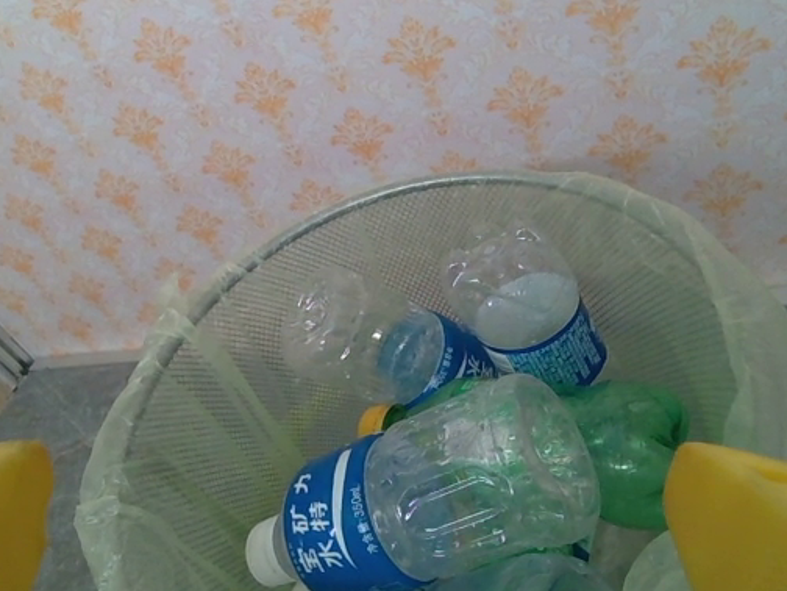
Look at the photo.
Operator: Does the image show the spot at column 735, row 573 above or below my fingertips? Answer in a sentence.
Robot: The spot at column 735, row 573 appears below the fingertips in the image.
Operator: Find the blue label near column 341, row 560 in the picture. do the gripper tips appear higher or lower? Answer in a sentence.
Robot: The gripper tips are higher in the picture.
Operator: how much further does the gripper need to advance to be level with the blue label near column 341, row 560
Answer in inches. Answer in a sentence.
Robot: Ignoring sideways offset, the blue label near column 341, row 560 is ahead of the fingertips along the gripper's axis by 3.6 inches.
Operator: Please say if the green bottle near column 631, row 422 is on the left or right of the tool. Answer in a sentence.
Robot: Horizontally, the green bottle near column 631, row 422 is offset from the gripper to the right.
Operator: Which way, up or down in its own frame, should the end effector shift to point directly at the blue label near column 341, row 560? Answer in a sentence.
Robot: In the tool frame, the vertical direction toward the blue label near column 341, row 560 is down.
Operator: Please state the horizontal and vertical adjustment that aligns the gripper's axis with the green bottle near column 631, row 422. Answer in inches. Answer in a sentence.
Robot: The alignment correction needed for the green bottle near column 631, row 422 in the gripper's frame is 4.7 inches to the right and 4.6 inches down.
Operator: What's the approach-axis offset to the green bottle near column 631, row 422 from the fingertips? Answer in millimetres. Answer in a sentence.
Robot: Along the tool axis, the green bottle near column 631, row 422 sits beyond the tool tip by 138 millimetres.
